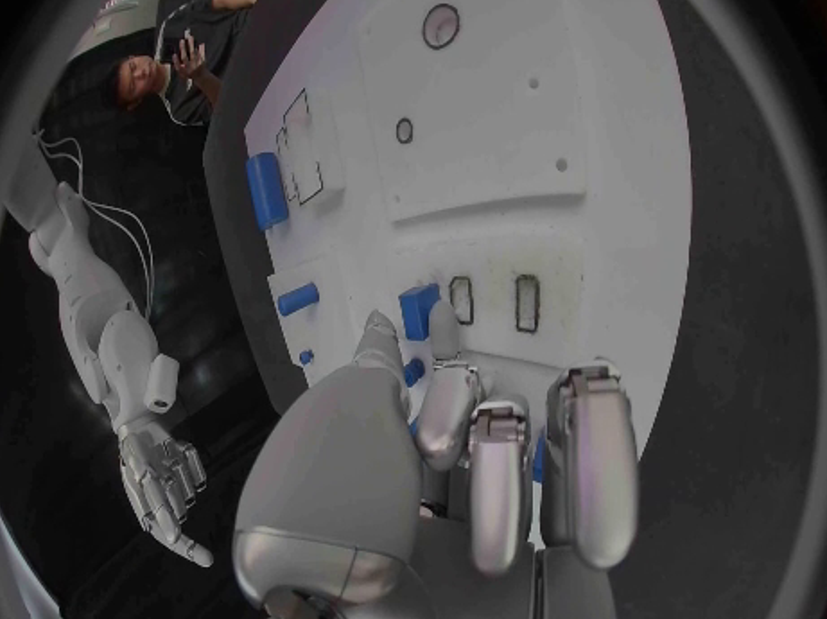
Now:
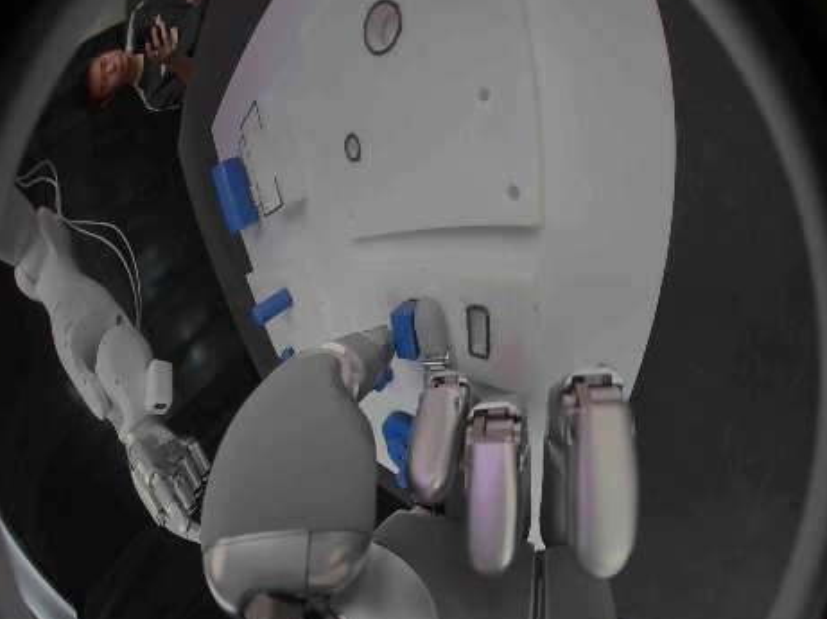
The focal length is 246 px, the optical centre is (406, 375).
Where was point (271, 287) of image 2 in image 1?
[296, 283]
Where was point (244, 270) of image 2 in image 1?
[265, 273]
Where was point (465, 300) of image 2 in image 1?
[515, 271]
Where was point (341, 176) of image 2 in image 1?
[389, 159]
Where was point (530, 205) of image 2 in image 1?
[577, 175]
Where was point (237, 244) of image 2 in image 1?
[260, 247]
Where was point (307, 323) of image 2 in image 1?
[332, 322]
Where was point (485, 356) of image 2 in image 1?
[533, 329]
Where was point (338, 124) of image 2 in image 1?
[390, 109]
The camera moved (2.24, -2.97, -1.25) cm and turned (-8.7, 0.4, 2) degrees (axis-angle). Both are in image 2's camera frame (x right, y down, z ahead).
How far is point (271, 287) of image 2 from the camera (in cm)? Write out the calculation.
Same point in image 1: (296, 283)
Lens distortion: too large to triangulate
Estimated depth ≈ 23.2 cm
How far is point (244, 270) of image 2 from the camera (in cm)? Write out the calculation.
Same point in image 1: (265, 273)
Lens distortion: too large to triangulate
Estimated depth ≈ 29.7 cm
